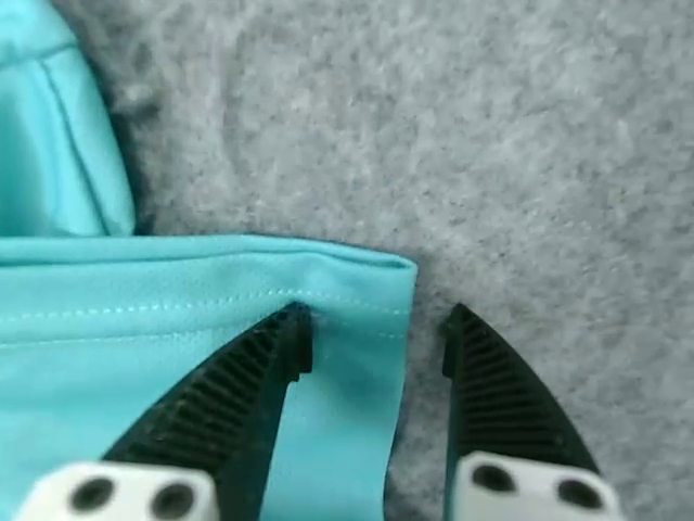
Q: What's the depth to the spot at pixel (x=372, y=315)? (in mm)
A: 133 millimeters, roughly.
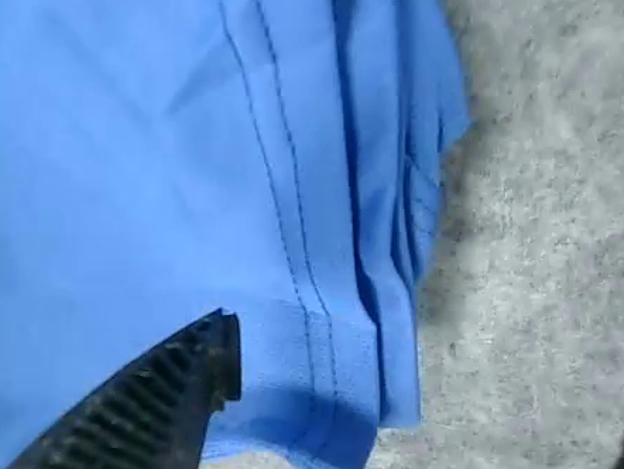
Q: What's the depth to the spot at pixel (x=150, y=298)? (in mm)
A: 171 millimeters, roughly.
